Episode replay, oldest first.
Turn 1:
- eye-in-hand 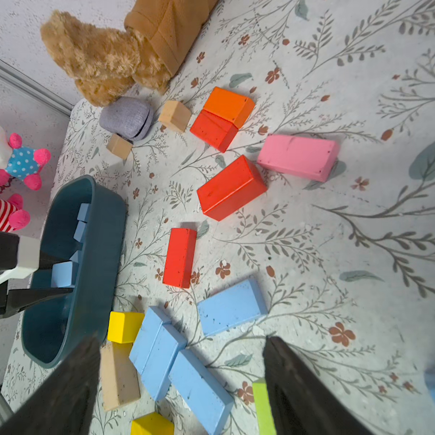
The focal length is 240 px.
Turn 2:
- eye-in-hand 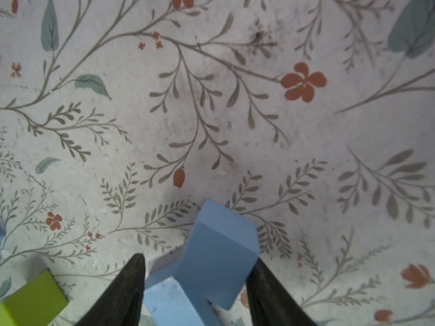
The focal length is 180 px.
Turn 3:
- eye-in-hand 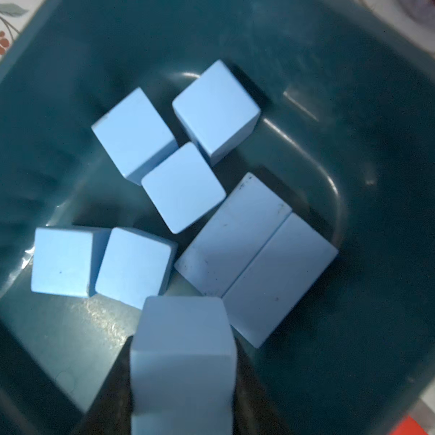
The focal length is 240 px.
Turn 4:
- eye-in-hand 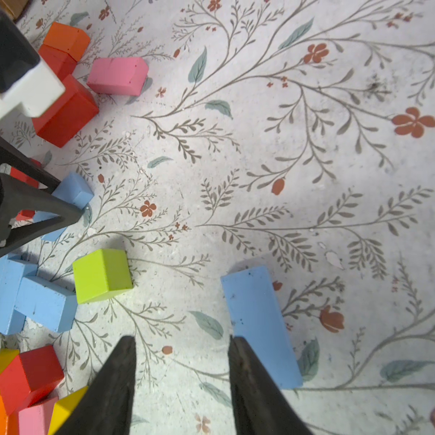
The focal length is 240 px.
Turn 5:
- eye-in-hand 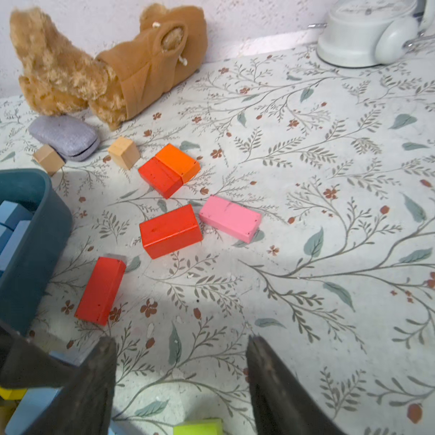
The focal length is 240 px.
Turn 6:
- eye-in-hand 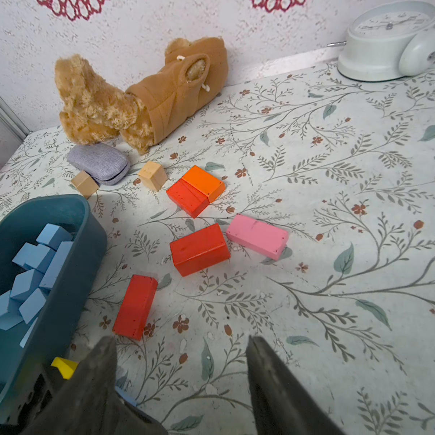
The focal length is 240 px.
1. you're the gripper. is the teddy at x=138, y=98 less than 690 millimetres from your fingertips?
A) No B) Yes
B
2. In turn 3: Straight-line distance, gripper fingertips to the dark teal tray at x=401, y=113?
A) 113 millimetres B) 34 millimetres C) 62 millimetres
A
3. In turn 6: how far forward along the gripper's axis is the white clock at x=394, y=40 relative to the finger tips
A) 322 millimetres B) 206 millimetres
A
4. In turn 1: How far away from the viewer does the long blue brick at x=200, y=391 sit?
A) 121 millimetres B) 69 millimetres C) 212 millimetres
C
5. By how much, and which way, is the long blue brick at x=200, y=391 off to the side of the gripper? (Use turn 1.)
Right by 15 millimetres
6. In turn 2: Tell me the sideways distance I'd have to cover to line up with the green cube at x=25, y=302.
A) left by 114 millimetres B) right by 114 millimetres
A
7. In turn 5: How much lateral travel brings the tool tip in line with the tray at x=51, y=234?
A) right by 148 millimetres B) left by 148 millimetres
B
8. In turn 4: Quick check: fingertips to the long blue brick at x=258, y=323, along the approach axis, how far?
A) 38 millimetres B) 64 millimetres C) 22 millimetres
A
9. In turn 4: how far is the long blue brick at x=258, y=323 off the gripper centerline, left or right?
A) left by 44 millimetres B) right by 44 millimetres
B
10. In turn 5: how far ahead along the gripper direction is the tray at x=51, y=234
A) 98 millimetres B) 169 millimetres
B
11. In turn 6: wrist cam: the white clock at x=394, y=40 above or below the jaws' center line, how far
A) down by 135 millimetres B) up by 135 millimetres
B
